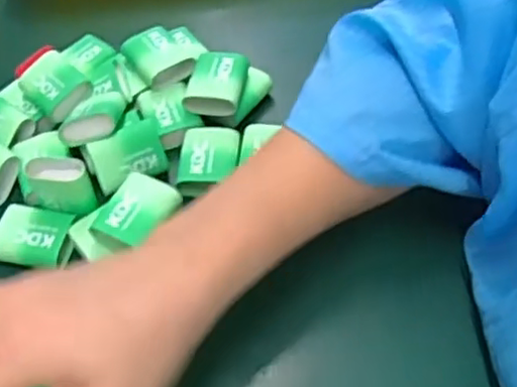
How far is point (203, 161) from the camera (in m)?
0.40
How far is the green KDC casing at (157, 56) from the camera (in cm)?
44.9
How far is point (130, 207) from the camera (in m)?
0.35
